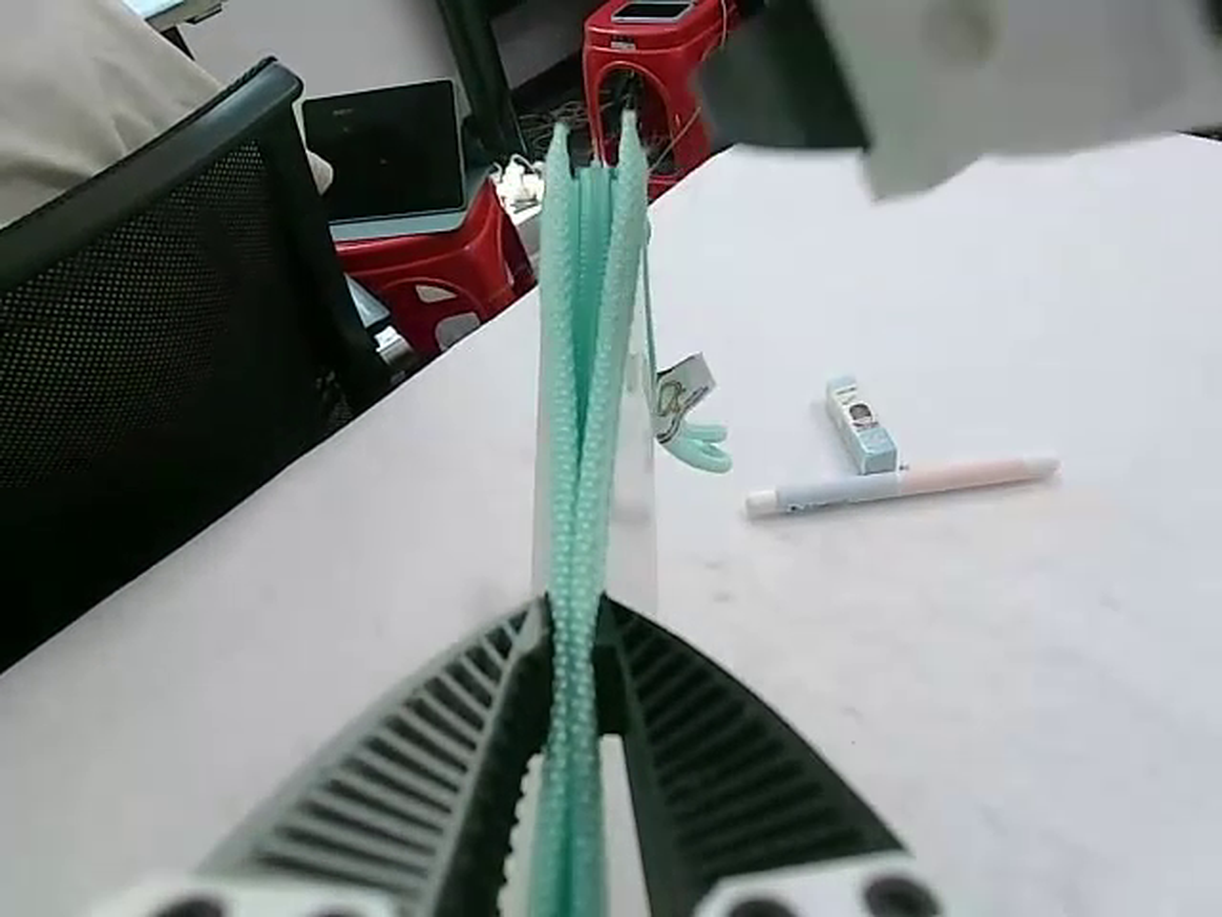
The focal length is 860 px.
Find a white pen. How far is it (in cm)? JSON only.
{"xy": [863, 488], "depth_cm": 41.4}
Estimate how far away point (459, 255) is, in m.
1.353
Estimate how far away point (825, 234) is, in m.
0.584
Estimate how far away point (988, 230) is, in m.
0.549
